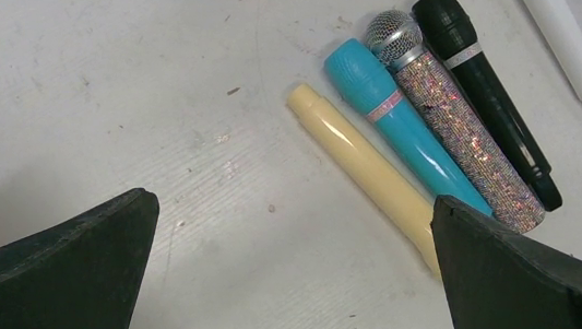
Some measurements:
* **farther one between pixel (291,64) and pixel (450,249):** Pixel (291,64).
* **direct distance pixel (382,109)–the microphones at (395,115):** 13 millimetres.
* **depth to the microphones at (395,115):** 409 millimetres.
* **pixel (316,182) depth (from camera):** 426 millimetres.
* **sensor-to-pixel (382,109) distance:** 407 millimetres.
* **Euclidean pixel (438,14)–pixel (418,28):** 28 millimetres.
* **pixel (418,28) depth value:** 414 millimetres.
